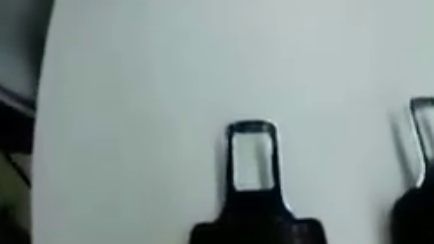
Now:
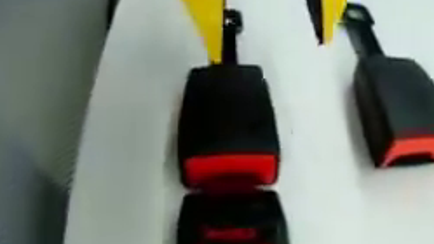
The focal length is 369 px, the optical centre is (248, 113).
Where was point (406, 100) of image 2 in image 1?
out of view
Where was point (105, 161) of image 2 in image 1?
out of view
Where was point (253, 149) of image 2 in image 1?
out of view
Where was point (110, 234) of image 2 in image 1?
out of view
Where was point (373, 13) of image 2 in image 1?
out of view
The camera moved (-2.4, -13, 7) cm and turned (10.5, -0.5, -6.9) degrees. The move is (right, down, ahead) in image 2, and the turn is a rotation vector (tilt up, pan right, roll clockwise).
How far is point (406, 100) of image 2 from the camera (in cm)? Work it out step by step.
Match in image 1: out of view, so can't triangulate
Depth by eye ≈ 19.8 cm
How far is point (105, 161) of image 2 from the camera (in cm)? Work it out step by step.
Match in image 1: out of view, so can't triangulate
Depth by eye ≈ 19.9 cm
